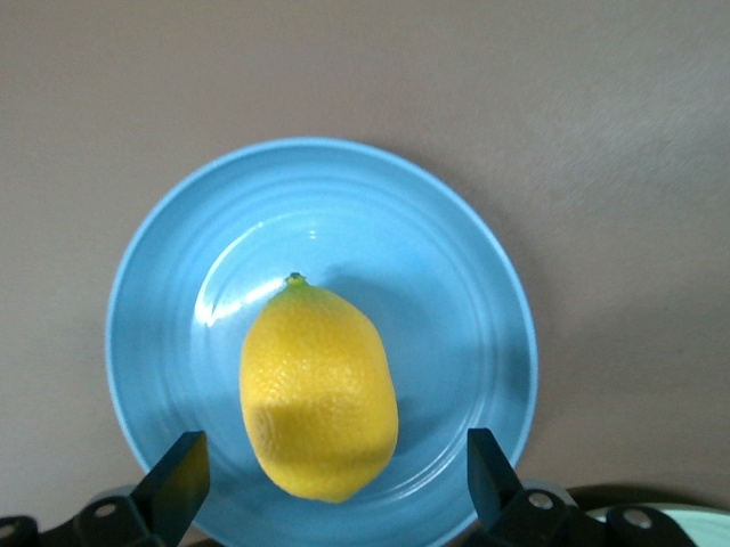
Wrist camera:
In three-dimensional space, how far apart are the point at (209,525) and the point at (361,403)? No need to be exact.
4 in
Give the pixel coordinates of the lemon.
(319,392)
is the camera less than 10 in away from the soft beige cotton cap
The camera can't see the soft beige cotton cap from here.
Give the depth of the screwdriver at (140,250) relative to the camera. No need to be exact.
The camera can't see the screwdriver from here.
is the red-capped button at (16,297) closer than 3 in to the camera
I don't see any red-capped button in this image.
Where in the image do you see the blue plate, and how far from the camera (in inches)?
(456,285), 7 in
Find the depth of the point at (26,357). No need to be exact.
10 in
